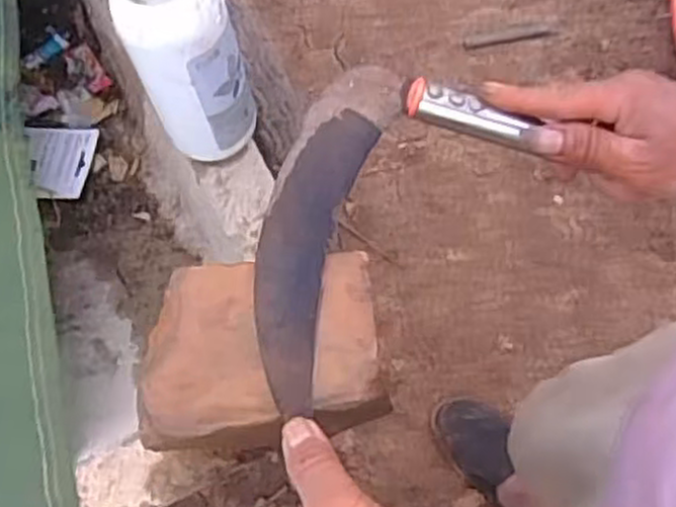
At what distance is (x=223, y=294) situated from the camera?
437 millimetres

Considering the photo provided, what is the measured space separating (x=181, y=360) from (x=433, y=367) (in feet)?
2.901

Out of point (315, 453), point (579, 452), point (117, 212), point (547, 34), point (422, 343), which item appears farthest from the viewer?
point (547, 34)

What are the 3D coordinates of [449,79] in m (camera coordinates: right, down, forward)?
(0.202, -0.322, 1.444)

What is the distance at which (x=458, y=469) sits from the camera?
1.231 m

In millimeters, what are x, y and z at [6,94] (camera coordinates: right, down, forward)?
(-361, -173, 822)

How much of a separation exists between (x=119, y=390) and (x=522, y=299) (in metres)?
0.841

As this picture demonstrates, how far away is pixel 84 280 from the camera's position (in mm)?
851

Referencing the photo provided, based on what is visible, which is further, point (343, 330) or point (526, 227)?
point (526, 227)

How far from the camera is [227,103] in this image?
20.28 inches

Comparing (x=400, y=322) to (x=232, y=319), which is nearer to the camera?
(x=232, y=319)

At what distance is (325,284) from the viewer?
43.7 cm

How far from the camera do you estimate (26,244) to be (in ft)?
2.299

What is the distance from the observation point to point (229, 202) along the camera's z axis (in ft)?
1.836

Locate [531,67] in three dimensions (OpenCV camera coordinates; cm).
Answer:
(35.3, -34.5, 145.4)

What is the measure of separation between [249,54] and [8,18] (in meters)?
0.345

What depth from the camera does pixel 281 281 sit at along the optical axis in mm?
423

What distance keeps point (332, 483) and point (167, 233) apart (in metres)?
0.560

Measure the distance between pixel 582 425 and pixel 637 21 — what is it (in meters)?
1.057

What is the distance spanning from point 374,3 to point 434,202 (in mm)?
422

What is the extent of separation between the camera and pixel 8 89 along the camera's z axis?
823 millimetres

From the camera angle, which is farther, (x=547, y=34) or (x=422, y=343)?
(x=547, y=34)

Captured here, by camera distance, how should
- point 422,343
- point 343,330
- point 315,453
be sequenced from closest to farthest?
point 315,453 < point 343,330 < point 422,343
